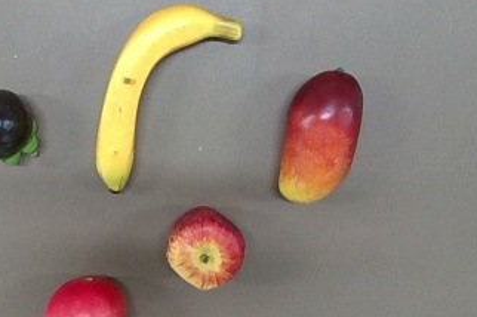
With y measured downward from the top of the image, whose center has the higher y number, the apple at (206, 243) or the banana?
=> the apple
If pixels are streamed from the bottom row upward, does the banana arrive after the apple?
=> yes
